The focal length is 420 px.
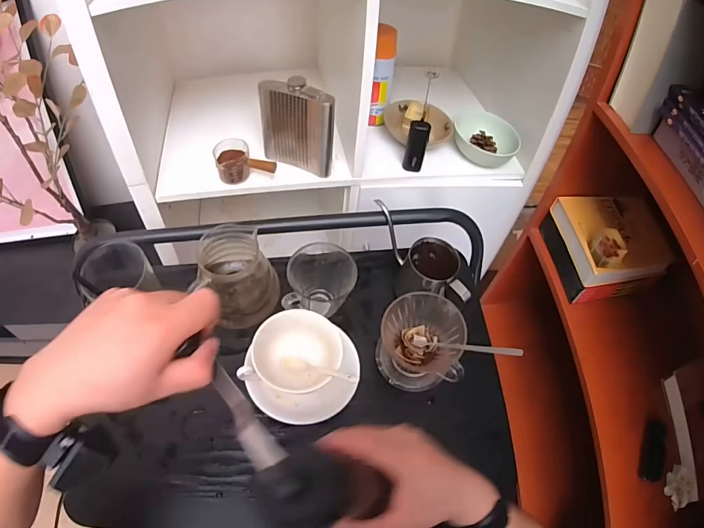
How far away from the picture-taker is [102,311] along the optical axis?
224mm

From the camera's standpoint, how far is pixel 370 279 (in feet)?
2.066

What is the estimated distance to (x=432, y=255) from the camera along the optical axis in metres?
0.562

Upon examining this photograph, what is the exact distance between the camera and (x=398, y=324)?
496 millimetres

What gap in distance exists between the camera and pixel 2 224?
3.197 feet

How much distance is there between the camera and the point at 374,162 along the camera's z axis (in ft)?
2.408

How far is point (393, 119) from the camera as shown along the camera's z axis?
754 millimetres

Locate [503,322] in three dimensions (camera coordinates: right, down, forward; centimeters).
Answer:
(38.5, 14.2, 98.9)

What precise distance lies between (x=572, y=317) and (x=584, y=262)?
0.107m

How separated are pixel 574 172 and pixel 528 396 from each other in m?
0.528

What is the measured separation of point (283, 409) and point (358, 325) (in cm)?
16.1

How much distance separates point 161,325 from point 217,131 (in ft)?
2.133

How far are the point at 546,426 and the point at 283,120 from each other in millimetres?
933

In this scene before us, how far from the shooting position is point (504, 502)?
0.315 meters

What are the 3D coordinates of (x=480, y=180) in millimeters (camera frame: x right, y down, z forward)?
(250, -155, 759)

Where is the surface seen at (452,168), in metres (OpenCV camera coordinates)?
(0.192, -0.173, 0.749)

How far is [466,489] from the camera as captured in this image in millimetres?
283
